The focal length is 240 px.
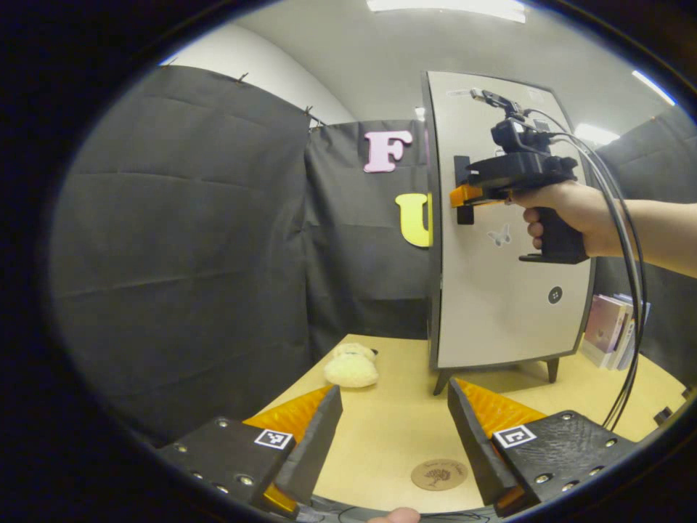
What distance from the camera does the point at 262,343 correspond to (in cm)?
95.0

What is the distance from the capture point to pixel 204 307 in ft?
2.511

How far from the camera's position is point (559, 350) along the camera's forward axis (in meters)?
0.351

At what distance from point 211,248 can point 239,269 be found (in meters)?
0.160

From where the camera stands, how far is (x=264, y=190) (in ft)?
3.236

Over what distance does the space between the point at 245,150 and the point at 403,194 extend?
818 millimetres

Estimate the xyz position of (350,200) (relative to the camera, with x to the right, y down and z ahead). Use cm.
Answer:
(0.3, -36.2, 117.4)

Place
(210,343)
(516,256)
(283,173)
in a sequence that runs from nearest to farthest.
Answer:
1. (516,256)
2. (210,343)
3. (283,173)

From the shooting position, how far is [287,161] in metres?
1.115

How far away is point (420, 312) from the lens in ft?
3.517

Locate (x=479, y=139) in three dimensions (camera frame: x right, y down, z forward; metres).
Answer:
(0.258, -0.292, 0.362)

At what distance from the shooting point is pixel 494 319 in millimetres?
392

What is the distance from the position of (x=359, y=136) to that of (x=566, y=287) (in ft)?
4.332

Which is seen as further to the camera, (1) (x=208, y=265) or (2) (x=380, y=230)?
(2) (x=380, y=230)

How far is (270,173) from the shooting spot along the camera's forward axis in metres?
1.014

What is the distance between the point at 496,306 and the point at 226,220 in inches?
37.30

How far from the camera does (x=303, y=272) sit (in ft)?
4.039

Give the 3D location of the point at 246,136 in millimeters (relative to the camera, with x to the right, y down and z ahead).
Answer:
(-504, -650, 862)

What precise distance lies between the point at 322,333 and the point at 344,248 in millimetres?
537

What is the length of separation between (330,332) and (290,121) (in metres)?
1.401

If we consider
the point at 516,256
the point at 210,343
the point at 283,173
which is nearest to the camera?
the point at 516,256

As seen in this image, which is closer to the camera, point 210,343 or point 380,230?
point 210,343
